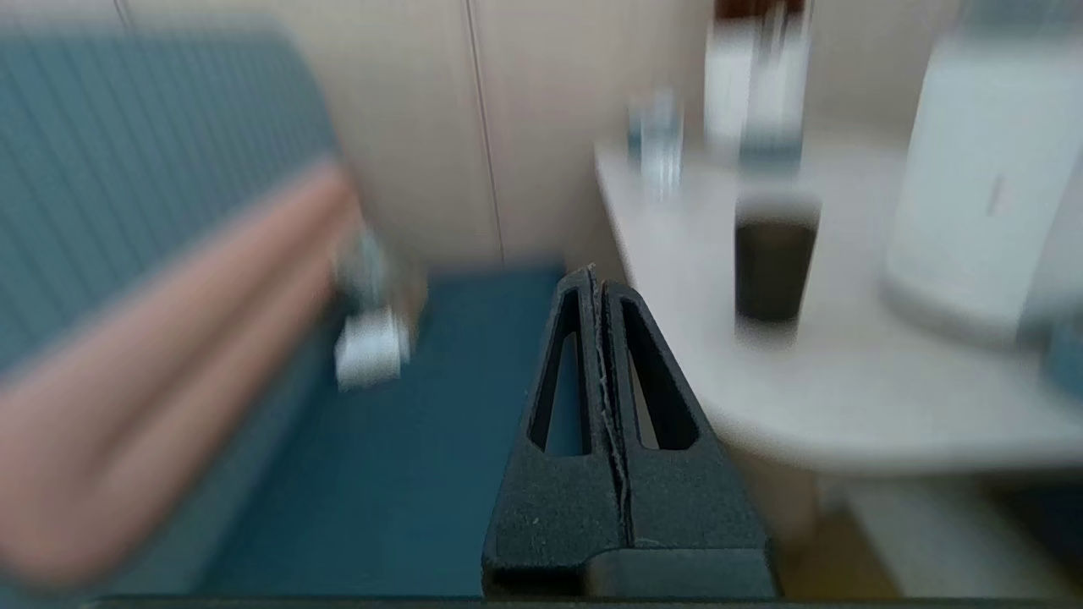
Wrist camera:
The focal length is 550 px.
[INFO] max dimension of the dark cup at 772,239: 105 millimeters.
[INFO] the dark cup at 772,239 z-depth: 518 millimeters.
